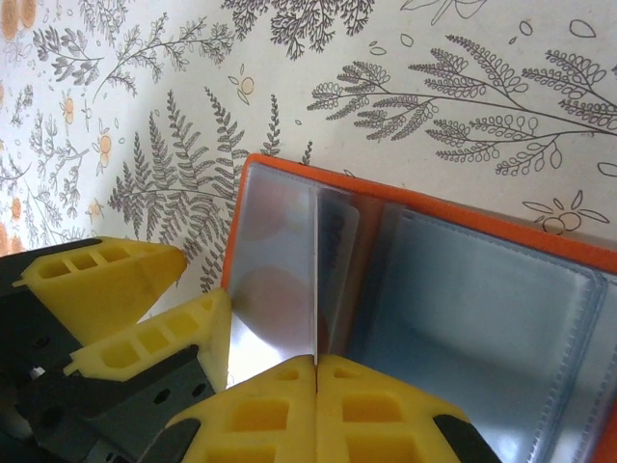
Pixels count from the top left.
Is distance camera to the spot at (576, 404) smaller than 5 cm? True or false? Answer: False.
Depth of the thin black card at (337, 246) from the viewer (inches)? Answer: 5.3
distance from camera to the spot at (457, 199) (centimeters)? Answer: 11.6
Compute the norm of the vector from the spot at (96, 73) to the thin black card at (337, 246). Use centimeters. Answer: 20.8
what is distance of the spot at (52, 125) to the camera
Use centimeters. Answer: 28.0
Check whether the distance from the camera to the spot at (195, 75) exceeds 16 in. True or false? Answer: False.
